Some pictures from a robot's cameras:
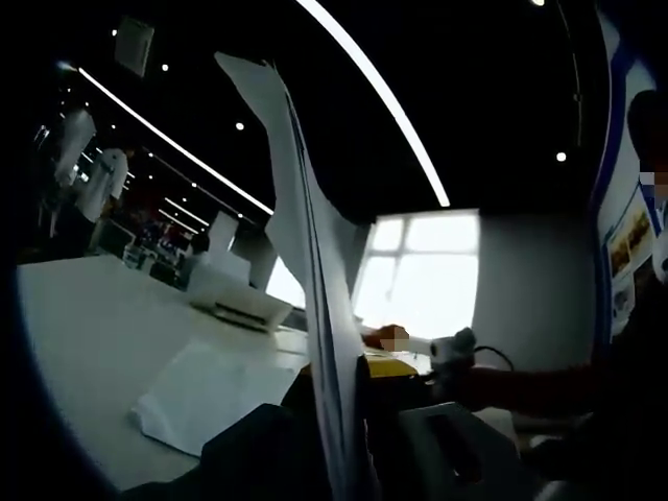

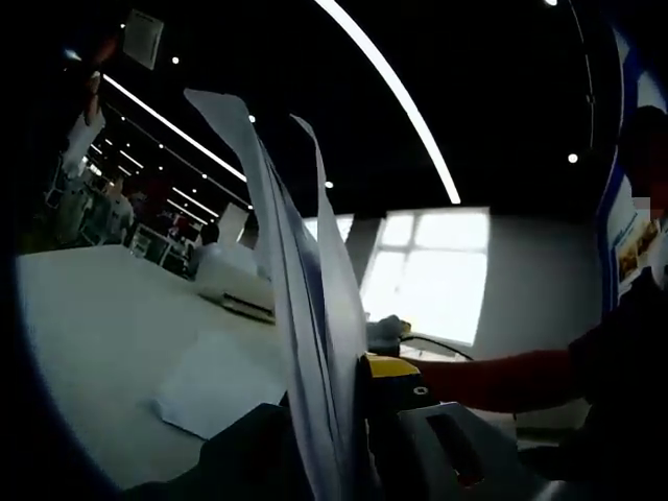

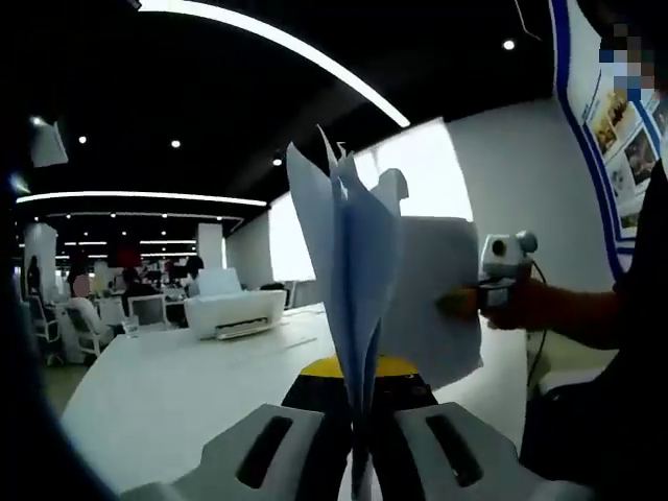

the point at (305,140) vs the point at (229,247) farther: point at (229,247)
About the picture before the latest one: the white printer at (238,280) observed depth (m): 0.7
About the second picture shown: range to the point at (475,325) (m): 2.0
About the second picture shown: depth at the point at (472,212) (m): 2.7
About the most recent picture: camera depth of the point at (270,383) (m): 0.3
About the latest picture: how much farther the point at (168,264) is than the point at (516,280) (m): 4.3
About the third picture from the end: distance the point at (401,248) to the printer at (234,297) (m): 2.6
